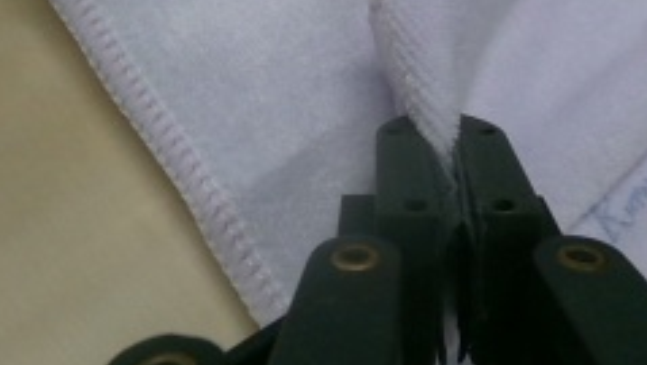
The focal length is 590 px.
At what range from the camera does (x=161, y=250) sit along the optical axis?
4.56 inches

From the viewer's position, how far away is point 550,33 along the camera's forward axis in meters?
0.156

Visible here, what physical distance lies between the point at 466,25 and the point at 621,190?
5.8 centimetres

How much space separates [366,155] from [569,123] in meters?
0.057

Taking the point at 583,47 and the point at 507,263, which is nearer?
the point at 507,263

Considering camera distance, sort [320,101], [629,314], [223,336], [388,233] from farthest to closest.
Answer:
[320,101] > [223,336] > [388,233] > [629,314]

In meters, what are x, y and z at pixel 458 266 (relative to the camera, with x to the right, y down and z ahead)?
(0.020, 0.012, 0.088)

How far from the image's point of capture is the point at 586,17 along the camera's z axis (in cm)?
16.2

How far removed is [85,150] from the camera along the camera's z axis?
129 millimetres

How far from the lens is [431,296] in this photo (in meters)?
0.079

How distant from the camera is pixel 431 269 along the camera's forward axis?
0.078 meters

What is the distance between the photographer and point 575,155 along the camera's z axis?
135 mm

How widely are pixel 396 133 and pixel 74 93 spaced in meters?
0.067

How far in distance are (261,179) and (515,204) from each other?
0.050 m

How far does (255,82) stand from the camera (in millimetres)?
126

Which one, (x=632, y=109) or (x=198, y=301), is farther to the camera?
(x=632, y=109)

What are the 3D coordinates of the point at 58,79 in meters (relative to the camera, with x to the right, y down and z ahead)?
(-0.055, -0.022, 0.126)

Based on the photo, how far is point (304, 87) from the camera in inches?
5.07

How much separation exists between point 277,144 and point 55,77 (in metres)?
0.050

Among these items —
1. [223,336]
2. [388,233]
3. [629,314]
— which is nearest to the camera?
[629,314]

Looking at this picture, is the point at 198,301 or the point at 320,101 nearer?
the point at 198,301

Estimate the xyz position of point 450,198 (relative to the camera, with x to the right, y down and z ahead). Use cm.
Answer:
(2.1, 0.3, 9.4)

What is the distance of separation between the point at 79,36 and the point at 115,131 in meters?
0.020
